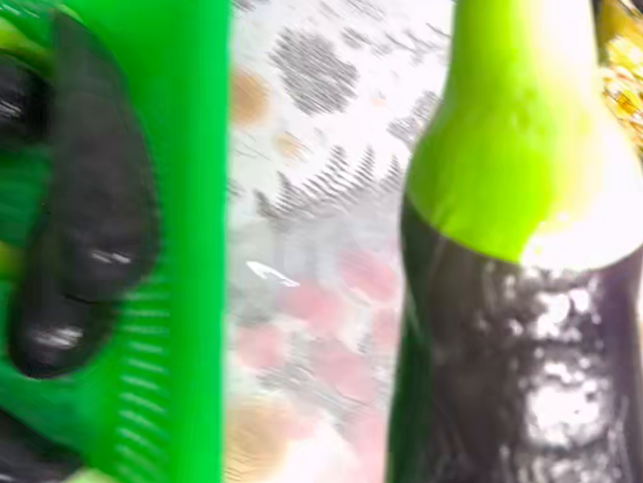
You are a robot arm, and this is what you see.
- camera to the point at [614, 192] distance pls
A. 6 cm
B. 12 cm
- A.
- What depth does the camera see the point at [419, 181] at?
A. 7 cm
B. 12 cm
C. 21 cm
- A.
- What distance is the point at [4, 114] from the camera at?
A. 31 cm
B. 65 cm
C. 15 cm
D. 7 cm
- A.
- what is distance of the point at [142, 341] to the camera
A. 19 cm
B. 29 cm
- B.
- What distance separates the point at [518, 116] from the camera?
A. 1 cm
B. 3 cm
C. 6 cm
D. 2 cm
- C.
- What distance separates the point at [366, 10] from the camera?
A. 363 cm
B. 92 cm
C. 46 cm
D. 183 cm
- C.
